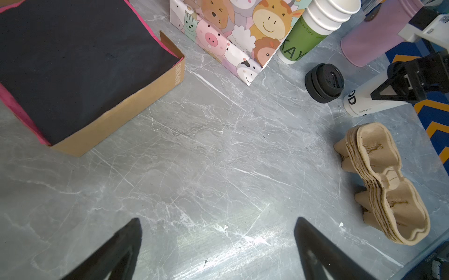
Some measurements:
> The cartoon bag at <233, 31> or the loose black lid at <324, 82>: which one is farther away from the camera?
The loose black lid is the farther one.
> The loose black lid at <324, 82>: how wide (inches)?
It's about 3.6 inches across.
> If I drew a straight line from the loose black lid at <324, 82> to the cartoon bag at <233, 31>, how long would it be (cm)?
I'd say 24.4 centimeters.
